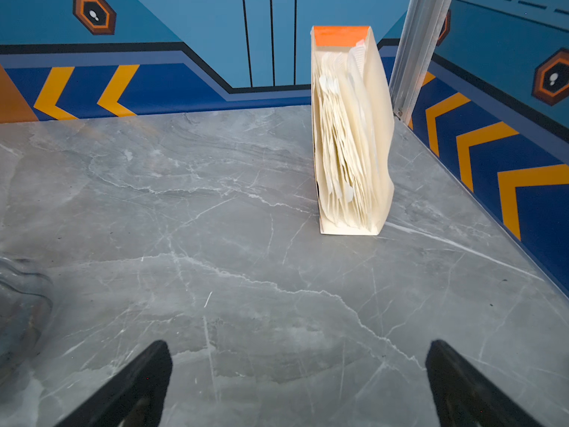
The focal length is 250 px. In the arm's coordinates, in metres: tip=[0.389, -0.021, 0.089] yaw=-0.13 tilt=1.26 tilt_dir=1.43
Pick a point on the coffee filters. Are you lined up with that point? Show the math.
Coffee filters: pixel (340, 147)
Going straight down, the gripper lands at: (295, 401)
Gap right in the picture ≈ 0.033 m
Gap up in the picture ≈ 0.148 m
Picture right, in the arm's axes = (cos(yaw), sin(yaw)) = (cos(-0.13), sin(-0.13)) = (0.992, -0.130)
Picture up, in the arm's axes = (-sin(yaw), cos(yaw)) = (0.130, 0.992)
Move = gap right × picture right + gap up × picture up = 0.033 × (0.992, -0.130) + 0.148 × (0.130, 0.992) = (0.052, 0.143) m
Goal = tip + move = (0.389, -0.021) + (0.052, 0.143) = (0.441, 0.122) m
Distance to move = √(0.052² + 0.143²) = 0.152 m
Lined up (within 0.02 m)? 0.152 ≥ 0.02, so no
